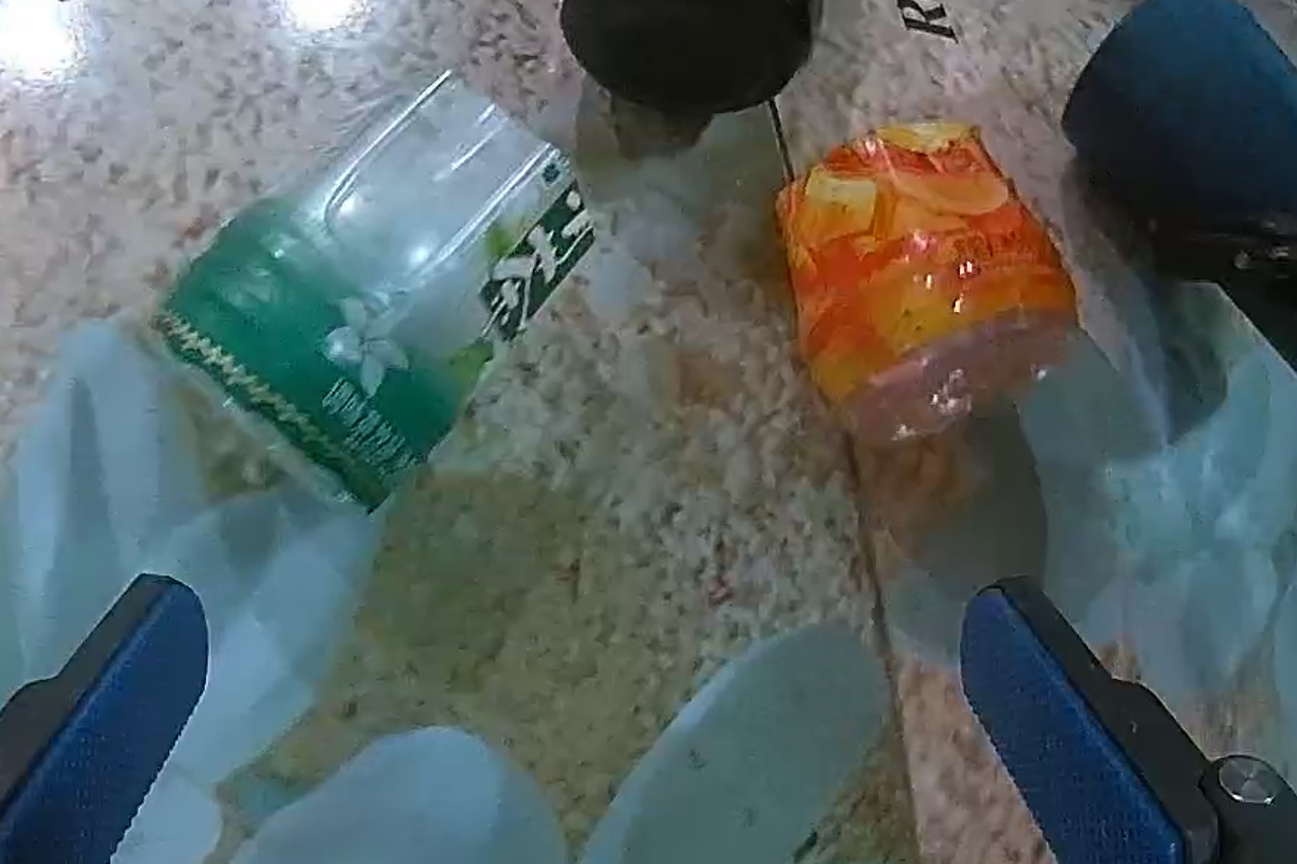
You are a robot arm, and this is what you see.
[request] If y counts upward from the bottom of the image, does min(y of the blue cup, y of the orange packet at pixel (920,284)) equal the y of the blue cup?
[reply] no
[request] Which vertical rule-of-thirds line is the blue cup farther from: right or left?
[reply] left
[request] To swap the orange packet at pixel (920,284) and the blue cup, which way should someone at the camera slide the orange packet at pixel (920,284), left or right?
[reply] right
